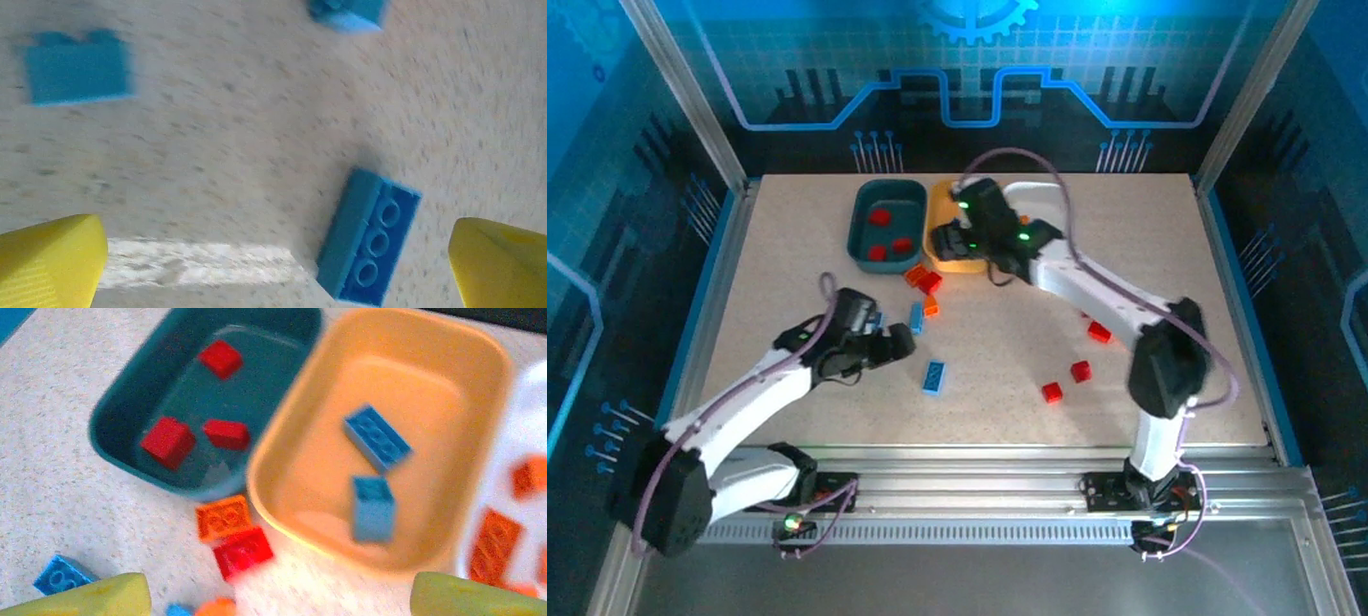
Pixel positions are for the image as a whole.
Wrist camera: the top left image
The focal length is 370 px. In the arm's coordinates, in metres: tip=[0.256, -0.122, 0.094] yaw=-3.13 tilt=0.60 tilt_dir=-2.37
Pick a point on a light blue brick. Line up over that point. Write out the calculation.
Light blue brick: at (367, 238)
Spot straight below the gripper: (195, 162)
Gap right in the image ≈ 0.081 m
Gap up in the image ≈ -0.043 m
Image right, in the arm's axes = (cos(yaw), sin(yaw)) = (cos(-3.13), sin(-3.13)) = (-1.000, -0.012)
Image up, in the arm's axes = (-sin(yaw), cos(yaw)) = (0.012, -1.000)
Move = gap right · image right + gap up · image up = 0.081 · (-1.000, -0.012) + (-0.043) · (0.012, -1.000) = (-0.082, 0.042) m
New position = tip + move = (0.256, -0.122) + (-0.082, 0.042) = (0.174, -0.080) m
Distance to move = √((-0.082)² + 0.042²) = 0.092 m
Lined up to begin with (within 0.02 m)? 0.092 ≥ 0.02, so no
